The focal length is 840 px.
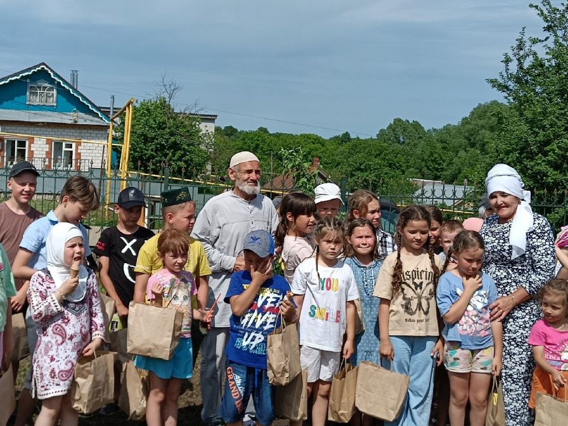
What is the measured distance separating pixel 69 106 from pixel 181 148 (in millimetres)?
22832

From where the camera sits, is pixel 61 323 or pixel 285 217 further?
pixel 285 217

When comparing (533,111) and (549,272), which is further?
(533,111)

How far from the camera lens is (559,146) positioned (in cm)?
1331

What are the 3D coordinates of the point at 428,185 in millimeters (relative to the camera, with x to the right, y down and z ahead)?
(2279, -441, 13343)

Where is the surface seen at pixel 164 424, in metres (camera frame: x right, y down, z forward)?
(-0.82, 1.44, 5.78)

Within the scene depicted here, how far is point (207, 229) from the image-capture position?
5997 mm

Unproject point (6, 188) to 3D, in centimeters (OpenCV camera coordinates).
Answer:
(-444, -39, 1330)

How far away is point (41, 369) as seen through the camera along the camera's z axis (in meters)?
5.02

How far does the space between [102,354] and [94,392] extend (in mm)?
240

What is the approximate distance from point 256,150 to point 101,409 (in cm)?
3474

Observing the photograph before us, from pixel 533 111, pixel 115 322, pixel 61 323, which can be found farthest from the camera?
pixel 533 111

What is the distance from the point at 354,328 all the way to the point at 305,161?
783cm

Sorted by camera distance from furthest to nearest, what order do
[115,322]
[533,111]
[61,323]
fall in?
[533,111]
[115,322]
[61,323]

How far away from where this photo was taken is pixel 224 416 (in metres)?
5.41

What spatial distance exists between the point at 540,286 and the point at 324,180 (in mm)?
6475

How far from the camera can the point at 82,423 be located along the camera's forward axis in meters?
6.24

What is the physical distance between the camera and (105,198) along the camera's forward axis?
1212 cm

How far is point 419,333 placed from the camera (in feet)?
18.5

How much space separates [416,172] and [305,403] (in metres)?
35.8

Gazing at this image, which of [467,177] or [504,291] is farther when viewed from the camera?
[467,177]

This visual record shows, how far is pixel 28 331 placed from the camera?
18.5 ft

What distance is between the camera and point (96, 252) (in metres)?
5.98
